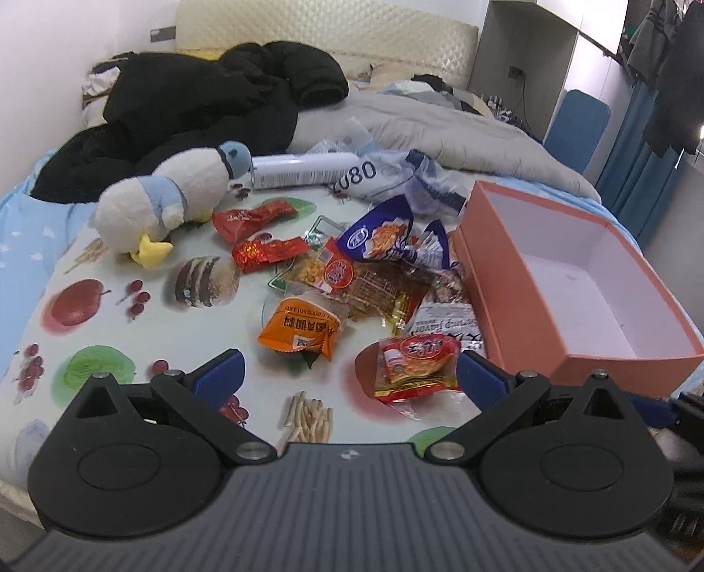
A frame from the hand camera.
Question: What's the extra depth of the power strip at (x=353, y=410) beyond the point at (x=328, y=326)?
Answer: I can't find the power strip in this picture.

